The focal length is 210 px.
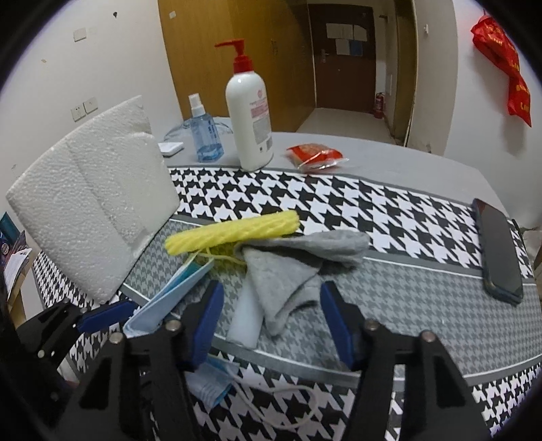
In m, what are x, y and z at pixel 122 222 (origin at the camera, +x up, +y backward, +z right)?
(0.009, -0.176, -0.155)

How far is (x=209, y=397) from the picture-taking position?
0.351ft

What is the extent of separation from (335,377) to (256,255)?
107 mm

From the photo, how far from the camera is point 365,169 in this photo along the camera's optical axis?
0.276 m

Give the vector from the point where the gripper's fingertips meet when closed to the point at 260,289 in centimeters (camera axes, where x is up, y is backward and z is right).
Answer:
(-0.1, -0.2, -0.8)

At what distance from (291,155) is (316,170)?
6.4 centimetres

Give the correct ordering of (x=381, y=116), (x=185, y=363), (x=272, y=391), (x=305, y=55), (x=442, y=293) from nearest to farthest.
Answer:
(x=185, y=363), (x=272, y=391), (x=442, y=293), (x=305, y=55), (x=381, y=116)

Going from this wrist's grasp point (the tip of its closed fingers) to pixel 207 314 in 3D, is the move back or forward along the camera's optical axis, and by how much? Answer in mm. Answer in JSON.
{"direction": "back", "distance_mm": 41}

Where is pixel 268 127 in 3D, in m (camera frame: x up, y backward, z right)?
(0.154, -0.282, -0.005)

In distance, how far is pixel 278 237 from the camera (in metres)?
0.154

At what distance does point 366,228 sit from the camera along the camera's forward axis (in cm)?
20.0

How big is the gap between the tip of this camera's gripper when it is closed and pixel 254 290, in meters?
0.032

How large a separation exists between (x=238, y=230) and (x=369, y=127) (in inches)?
117.21

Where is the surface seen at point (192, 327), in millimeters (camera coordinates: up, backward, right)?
(-41, -77, -33)

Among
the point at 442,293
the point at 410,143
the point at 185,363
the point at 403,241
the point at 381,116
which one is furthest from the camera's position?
the point at 381,116

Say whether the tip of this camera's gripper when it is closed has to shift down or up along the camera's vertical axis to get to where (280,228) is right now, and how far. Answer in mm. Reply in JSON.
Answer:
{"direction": "up", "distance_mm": 38}

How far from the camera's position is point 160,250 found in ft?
0.695

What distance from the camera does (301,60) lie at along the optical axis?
2035 mm

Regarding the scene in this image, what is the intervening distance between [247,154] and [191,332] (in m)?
0.257

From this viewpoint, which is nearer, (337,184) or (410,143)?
(337,184)

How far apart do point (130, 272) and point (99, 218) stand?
0.249ft

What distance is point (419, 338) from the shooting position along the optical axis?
0.202 feet

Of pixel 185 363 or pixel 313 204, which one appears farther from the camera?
pixel 313 204

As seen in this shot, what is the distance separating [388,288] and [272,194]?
172 millimetres

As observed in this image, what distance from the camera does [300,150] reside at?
292 millimetres

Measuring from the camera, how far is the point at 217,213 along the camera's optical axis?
24.5cm

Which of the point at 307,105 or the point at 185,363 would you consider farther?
the point at 307,105
